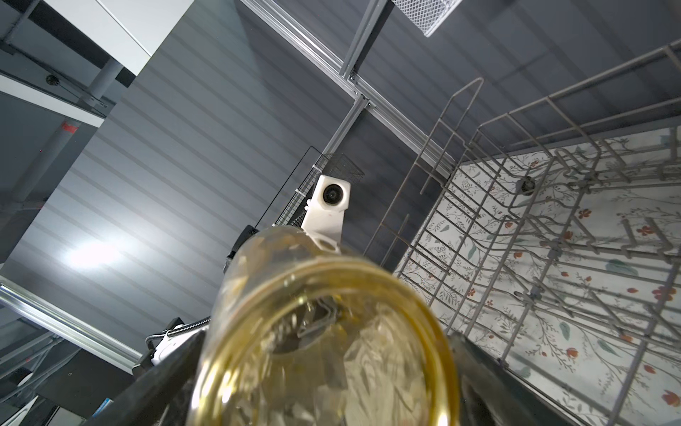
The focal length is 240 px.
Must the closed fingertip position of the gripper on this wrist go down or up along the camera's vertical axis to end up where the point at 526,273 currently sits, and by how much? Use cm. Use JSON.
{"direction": "down", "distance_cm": 5.4}

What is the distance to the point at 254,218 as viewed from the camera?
0.747 metres

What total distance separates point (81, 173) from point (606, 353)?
1107 millimetres

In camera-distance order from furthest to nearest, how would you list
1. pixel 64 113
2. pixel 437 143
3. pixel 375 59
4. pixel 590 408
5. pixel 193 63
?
1. pixel 64 113
2. pixel 437 143
3. pixel 193 63
4. pixel 375 59
5. pixel 590 408

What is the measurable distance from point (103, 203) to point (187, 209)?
0.729 feet

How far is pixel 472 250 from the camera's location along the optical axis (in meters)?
0.529

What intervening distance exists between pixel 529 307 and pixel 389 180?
0.539 metres

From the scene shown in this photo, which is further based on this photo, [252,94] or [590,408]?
[252,94]

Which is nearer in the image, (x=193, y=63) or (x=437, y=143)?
(x=193, y=63)

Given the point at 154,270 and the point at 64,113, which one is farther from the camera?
the point at 64,113

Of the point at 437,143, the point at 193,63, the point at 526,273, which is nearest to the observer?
the point at 526,273

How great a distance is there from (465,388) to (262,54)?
2.813 feet

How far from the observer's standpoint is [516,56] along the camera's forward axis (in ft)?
1.413

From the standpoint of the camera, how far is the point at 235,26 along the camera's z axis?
2.354 feet

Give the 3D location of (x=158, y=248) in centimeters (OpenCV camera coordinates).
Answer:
(-50.0, 11.4, 70.4)

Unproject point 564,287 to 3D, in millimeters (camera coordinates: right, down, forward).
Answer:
(342, 108, 345)

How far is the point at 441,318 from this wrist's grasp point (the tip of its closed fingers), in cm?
49.5

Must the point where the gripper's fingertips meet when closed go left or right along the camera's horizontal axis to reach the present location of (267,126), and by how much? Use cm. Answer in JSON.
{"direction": "left", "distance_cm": 18.9}

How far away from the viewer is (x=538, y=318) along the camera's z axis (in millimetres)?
351

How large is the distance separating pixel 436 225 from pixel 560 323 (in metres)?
0.385

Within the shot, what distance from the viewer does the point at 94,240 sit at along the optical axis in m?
0.675

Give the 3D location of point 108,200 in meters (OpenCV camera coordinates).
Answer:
(-0.625, -0.019, 0.677)

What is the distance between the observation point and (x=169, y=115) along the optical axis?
2.283ft

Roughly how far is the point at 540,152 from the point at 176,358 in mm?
693

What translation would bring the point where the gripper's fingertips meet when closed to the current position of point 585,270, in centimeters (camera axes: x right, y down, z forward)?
(36.2, 3.3, 24.1)

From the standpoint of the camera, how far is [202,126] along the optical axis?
0.712m

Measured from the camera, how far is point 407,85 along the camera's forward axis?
0.661 meters
